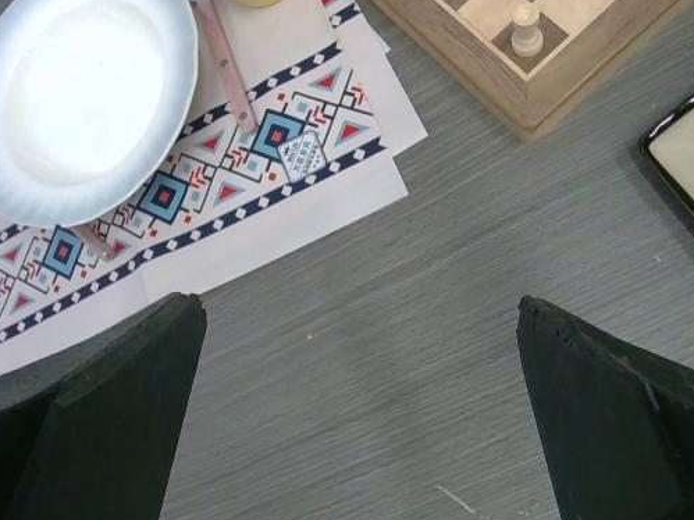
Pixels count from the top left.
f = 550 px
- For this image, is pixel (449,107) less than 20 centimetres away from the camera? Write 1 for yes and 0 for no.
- 0
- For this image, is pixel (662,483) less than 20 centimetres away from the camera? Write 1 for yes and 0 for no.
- 1
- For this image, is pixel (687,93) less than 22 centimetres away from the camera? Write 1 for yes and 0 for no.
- 0
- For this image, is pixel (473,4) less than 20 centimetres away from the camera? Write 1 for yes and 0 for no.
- 0
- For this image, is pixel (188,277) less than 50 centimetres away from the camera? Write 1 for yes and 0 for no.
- 1
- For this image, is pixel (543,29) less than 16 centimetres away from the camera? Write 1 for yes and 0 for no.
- 0
